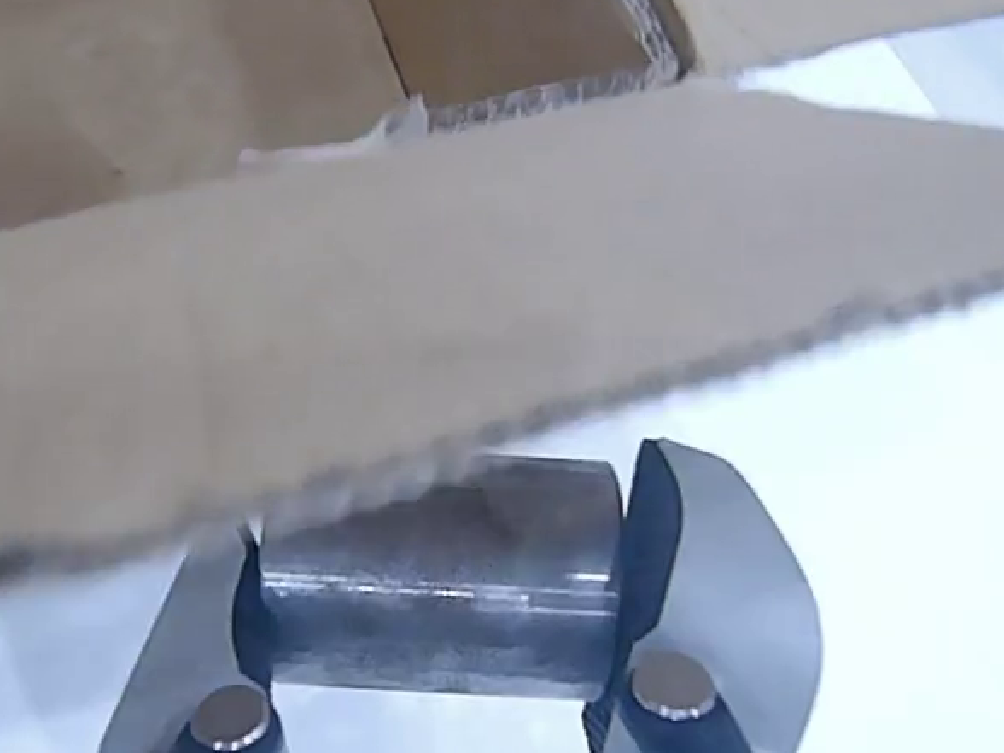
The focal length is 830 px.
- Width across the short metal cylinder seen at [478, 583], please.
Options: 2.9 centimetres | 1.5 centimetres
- 2.9 centimetres
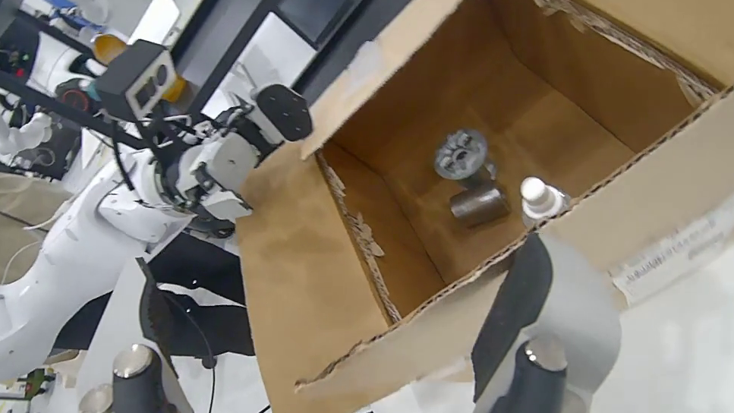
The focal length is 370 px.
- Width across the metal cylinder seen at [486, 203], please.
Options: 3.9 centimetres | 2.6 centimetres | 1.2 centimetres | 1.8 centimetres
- 3.9 centimetres
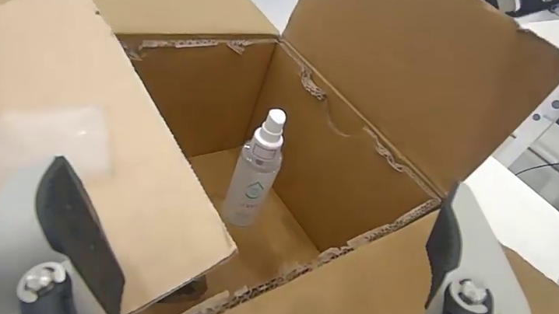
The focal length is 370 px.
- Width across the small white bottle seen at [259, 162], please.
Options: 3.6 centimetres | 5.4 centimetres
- 3.6 centimetres
